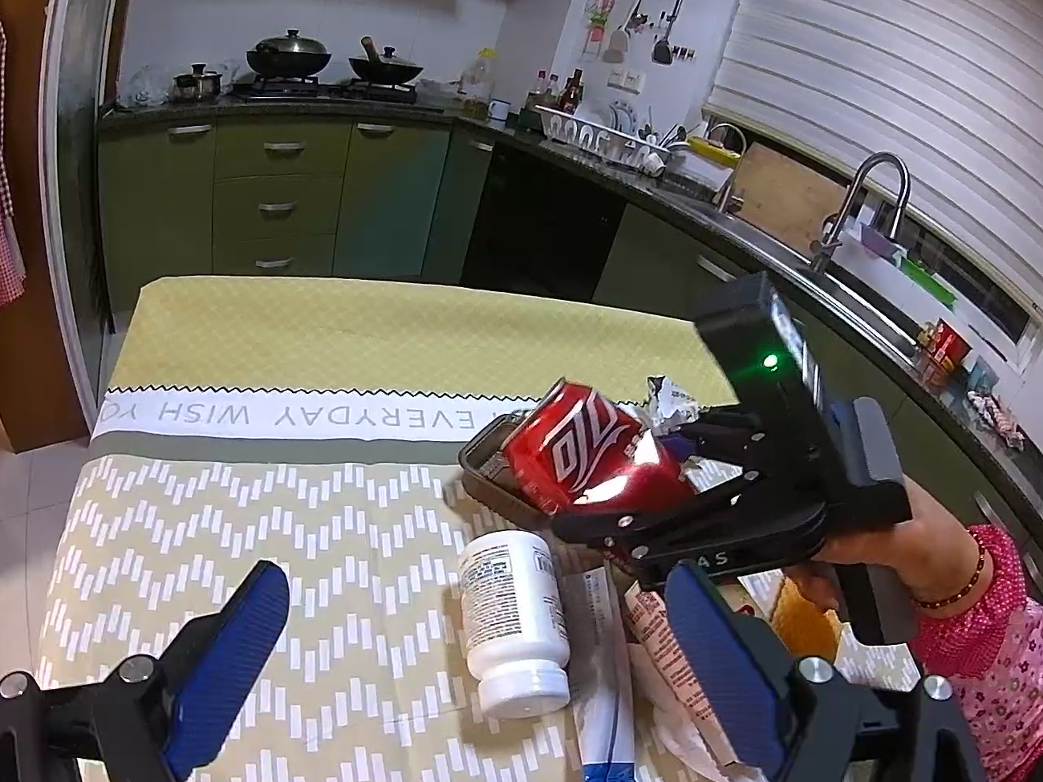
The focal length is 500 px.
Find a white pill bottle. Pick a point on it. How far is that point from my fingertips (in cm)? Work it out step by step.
Where the fingertips would meet: at (474, 565), depth ≈ 13.1 cm
White pill bottle: at (513, 617), depth ≈ 20.3 cm
Forward = object depth - fingertip depth = 20.3 - 13.1 = 7.2 cm
Right of the fingertips ≈ 1.7 cm
Down from the fingertips ≈ 4.3 cm
Distance = √(forward² + right² + down²) = √(7.2² + 1.7² + 4.3²) = 8.6 cm
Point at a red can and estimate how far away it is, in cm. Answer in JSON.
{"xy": [580, 454], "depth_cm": 25.1}
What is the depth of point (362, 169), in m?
1.555
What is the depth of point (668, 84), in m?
1.377
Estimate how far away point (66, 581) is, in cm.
18.7
